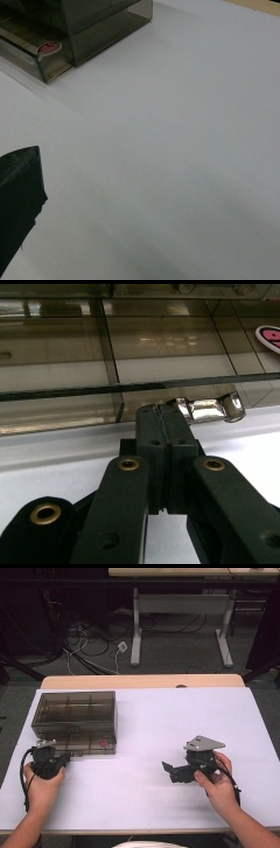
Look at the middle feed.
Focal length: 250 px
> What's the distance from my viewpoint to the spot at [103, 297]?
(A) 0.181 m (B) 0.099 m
B
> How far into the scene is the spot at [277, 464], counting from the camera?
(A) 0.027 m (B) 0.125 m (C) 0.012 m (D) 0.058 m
B
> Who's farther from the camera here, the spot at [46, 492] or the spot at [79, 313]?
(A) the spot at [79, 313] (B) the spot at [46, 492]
A
